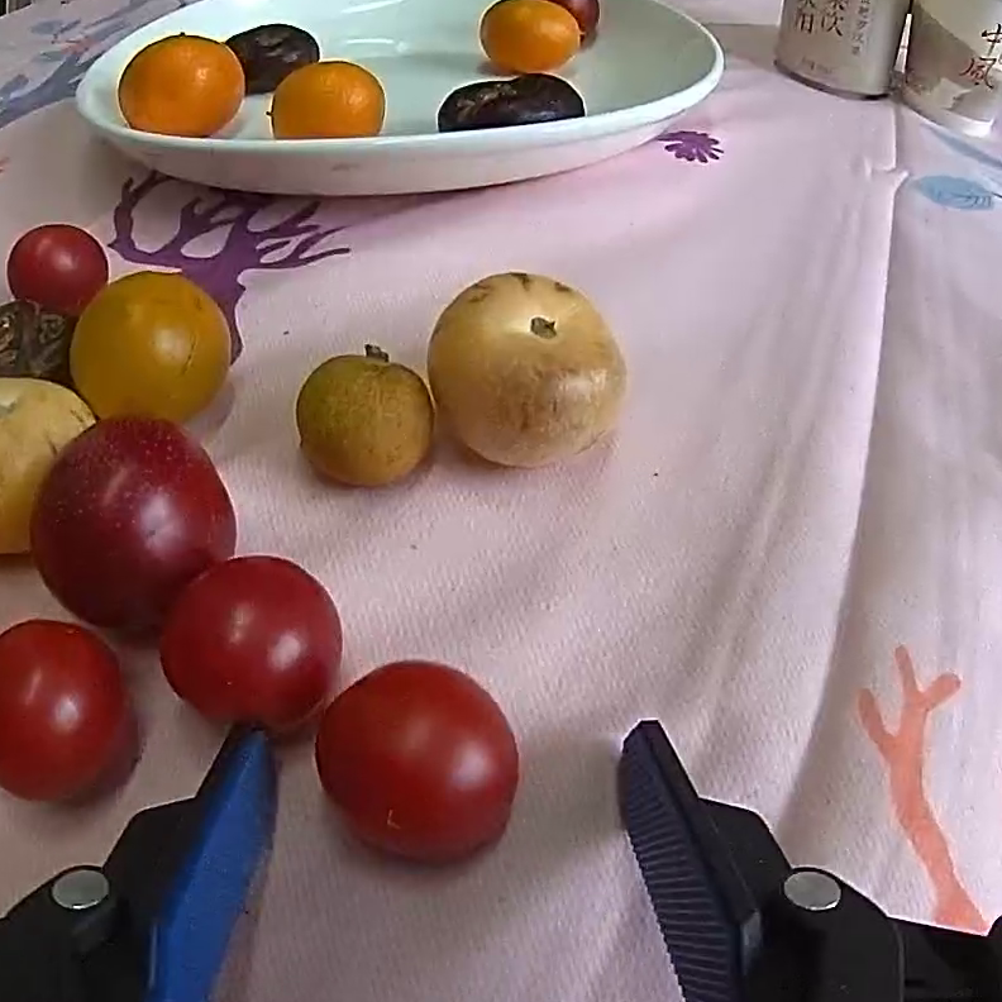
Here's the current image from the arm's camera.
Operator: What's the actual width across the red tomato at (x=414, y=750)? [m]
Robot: I'd put it at 0.028 meters.
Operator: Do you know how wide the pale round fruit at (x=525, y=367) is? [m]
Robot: 0.038 meters wide.
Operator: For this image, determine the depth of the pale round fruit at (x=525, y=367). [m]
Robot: Looks like 0.145 meters.
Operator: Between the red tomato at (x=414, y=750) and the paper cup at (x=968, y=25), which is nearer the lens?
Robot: That would be the red tomato.
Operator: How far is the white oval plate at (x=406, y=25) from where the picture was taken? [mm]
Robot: Somewhere near 326 millimeters.
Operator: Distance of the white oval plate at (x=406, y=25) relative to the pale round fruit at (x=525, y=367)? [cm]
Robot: That's roughly 29.0 centimeters.
